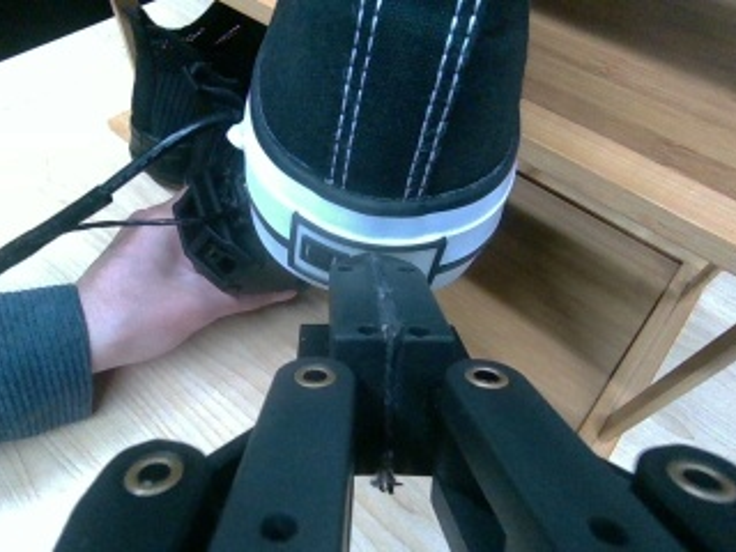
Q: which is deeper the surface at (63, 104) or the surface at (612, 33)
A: surface at (63, 104)
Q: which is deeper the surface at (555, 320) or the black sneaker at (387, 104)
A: surface at (555, 320)
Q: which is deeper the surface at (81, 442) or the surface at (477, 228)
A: surface at (81, 442)
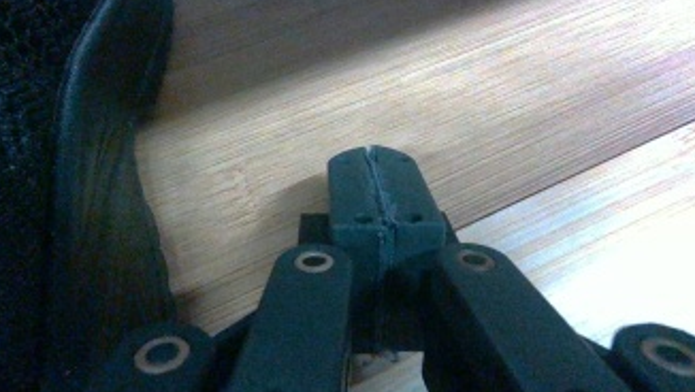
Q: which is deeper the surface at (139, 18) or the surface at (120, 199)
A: surface at (139, 18)
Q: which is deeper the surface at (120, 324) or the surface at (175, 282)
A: surface at (175, 282)
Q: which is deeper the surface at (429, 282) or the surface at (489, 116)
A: surface at (489, 116)
